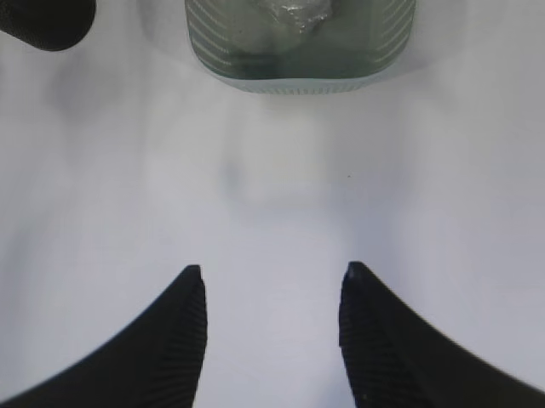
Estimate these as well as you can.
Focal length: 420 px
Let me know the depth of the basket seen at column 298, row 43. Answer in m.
~0.362 metres.

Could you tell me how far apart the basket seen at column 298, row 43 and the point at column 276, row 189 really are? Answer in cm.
~12.8 centimetres.

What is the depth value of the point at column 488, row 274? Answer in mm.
~348 millimetres.

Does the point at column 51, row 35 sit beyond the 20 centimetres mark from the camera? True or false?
True.

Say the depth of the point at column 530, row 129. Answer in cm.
~34.4 centimetres.

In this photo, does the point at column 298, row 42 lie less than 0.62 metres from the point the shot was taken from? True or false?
True.

